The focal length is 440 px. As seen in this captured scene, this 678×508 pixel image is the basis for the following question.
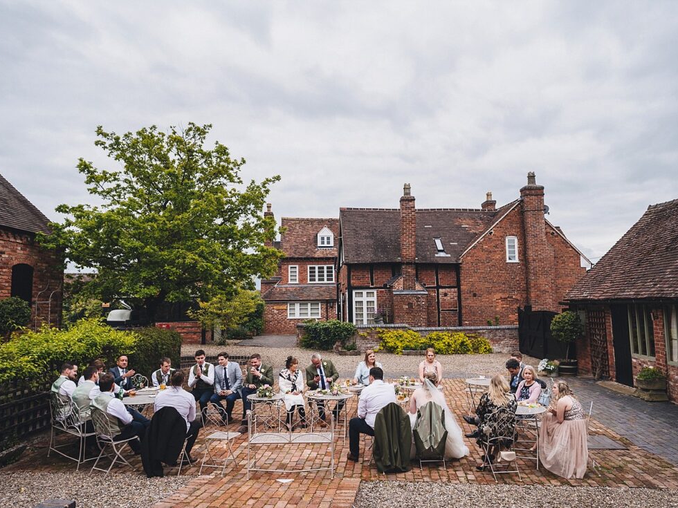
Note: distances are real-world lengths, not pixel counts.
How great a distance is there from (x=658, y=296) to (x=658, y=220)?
5.33m

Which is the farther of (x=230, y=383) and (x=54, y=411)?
(x=230, y=383)

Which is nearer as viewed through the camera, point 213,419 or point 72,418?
point 72,418

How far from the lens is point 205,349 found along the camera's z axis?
22.4m

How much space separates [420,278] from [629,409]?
14946 millimetres

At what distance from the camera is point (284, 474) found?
642 centimetres

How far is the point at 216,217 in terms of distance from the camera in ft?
57.9

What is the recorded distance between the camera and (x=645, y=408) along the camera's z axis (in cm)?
1012

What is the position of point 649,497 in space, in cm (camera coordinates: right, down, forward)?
(389, 306, 551)

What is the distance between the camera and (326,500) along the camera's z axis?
535cm

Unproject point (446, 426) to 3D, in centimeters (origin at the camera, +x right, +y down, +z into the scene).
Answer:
(164, 263, 671)

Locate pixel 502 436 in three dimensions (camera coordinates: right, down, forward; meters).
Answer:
(2.42, 2.70, 6.52)

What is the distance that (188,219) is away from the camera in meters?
16.1

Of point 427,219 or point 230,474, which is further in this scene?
point 427,219

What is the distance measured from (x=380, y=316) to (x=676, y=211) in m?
14.6

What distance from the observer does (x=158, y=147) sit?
56.8ft

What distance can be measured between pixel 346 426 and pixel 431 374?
220cm

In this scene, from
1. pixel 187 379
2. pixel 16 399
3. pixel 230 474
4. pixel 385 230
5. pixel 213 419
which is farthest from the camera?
pixel 385 230

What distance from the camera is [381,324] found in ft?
74.0

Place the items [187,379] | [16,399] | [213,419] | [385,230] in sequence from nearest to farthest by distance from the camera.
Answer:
[16,399] → [213,419] → [187,379] → [385,230]

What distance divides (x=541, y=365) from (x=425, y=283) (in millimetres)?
9945

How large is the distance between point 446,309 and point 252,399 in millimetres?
18092

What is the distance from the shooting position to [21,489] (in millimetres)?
5975
